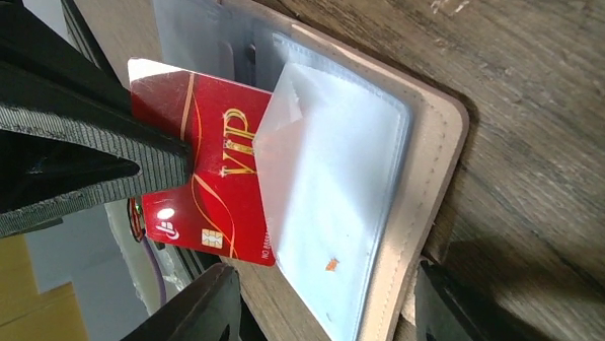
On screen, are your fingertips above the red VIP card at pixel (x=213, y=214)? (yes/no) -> no
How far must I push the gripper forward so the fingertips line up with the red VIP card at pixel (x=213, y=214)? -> roughly 47 mm
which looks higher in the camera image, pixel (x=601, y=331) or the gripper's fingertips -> the gripper's fingertips
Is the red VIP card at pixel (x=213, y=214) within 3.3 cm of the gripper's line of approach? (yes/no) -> no
